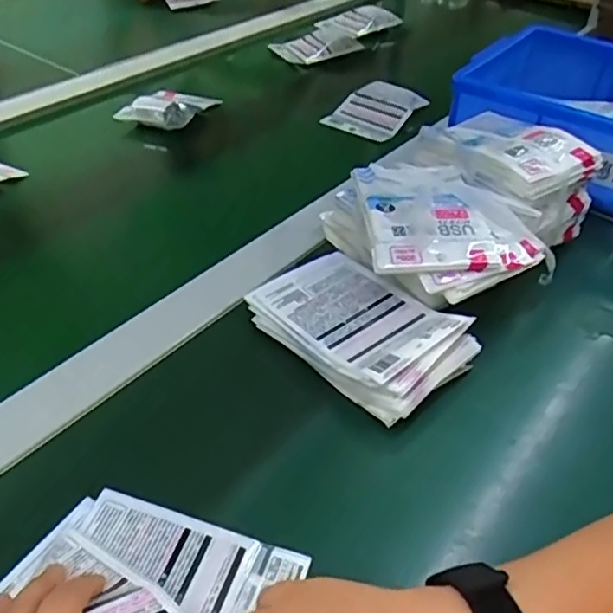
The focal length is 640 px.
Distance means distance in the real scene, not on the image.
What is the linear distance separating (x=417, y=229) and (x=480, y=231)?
55mm

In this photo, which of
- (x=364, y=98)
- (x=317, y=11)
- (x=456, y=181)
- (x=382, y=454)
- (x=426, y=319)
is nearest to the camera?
(x=382, y=454)

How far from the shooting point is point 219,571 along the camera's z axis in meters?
0.372

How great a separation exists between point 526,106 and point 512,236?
0.682 ft

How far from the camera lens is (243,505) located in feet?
1.580

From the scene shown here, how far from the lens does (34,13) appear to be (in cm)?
144.5

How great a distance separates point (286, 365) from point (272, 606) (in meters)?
0.217

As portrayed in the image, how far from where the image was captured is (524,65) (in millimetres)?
814

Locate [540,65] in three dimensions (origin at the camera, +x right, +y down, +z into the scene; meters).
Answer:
(0.298, -0.307, 0.810)

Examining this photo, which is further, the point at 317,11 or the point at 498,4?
the point at 498,4

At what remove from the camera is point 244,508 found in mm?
481

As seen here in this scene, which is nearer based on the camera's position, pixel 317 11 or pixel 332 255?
pixel 332 255

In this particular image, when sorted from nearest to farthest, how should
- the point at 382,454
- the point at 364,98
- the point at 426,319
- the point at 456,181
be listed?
the point at 382,454 → the point at 426,319 → the point at 456,181 → the point at 364,98

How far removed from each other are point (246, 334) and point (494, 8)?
1212mm

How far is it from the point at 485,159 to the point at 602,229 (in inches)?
7.28

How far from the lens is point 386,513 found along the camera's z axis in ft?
1.482

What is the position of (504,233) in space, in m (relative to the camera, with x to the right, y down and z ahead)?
(0.169, -0.062, 0.542)

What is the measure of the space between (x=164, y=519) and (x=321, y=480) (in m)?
0.123

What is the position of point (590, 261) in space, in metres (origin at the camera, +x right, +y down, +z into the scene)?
(0.282, -0.044, 0.633)

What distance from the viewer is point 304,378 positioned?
49.6cm

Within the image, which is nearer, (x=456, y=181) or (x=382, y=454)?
(x=382, y=454)

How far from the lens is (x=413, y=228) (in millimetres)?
522

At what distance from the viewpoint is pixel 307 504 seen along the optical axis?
1.532ft
